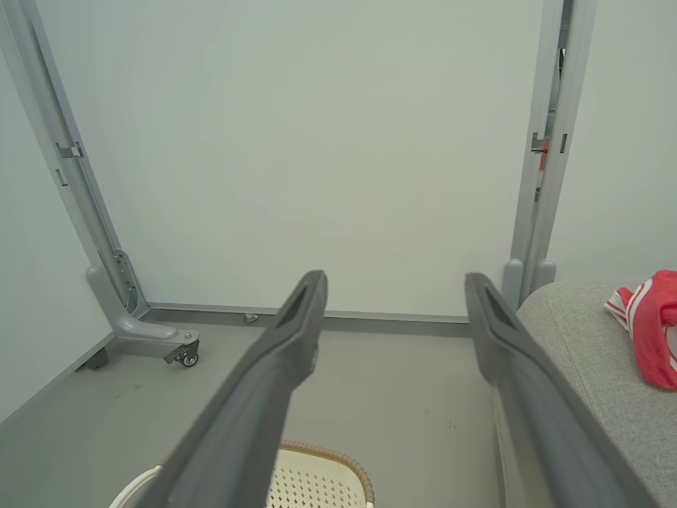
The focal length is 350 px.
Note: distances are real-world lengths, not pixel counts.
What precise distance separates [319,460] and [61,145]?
0.820 metres

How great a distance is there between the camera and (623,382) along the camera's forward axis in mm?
276

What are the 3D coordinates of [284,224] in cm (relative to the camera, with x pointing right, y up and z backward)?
(-11.8, 6.6, -79.5)

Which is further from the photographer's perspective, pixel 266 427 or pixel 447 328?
pixel 447 328

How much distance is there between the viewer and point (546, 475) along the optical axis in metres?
0.053

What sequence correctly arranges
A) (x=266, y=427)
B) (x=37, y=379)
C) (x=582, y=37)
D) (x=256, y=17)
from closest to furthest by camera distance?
(x=266, y=427) → (x=582, y=37) → (x=256, y=17) → (x=37, y=379)

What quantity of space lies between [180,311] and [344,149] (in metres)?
0.679

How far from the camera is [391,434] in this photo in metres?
0.627

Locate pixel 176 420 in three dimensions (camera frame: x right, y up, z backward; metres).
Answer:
(-0.321, -0.335, -0.728)

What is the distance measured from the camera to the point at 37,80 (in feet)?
2.344

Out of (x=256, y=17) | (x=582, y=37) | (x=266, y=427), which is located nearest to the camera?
(x=266, y=427)

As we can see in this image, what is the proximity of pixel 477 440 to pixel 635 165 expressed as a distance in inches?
22.99

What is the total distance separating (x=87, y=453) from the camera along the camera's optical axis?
688 millimetres

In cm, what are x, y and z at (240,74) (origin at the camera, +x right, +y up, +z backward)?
(-18.4, 33.9, -67.4)

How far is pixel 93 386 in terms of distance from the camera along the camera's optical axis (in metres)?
0.846

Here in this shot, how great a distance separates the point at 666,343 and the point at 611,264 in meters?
0.500

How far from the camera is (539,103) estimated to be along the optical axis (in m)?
0.570

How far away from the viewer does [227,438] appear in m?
0.063

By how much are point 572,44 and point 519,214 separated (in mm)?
305

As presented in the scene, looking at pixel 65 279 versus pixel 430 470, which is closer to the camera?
pixel 430 470

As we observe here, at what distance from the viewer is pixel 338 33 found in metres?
0.603

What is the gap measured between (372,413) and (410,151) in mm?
518
